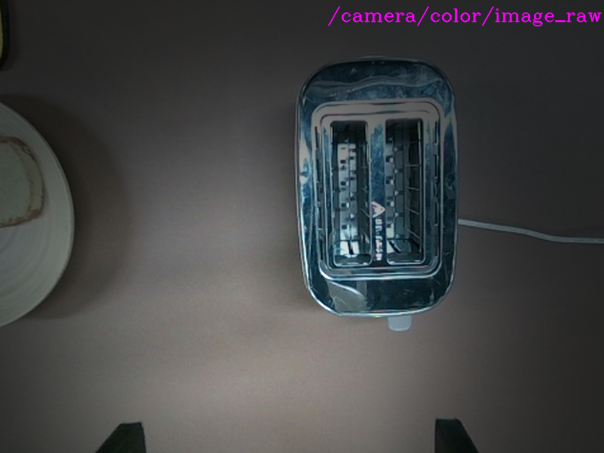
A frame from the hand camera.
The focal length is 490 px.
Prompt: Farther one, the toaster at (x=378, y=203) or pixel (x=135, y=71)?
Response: pixel (x=135, y=71)

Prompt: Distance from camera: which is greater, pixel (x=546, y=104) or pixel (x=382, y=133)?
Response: pixel (x=546, y=104)

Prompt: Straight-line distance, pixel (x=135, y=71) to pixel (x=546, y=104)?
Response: 21.0 in

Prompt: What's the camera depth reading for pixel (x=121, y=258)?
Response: 26.9 in

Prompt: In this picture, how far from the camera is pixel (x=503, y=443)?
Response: 26.8 in

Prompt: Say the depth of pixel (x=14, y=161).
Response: 25.2 in

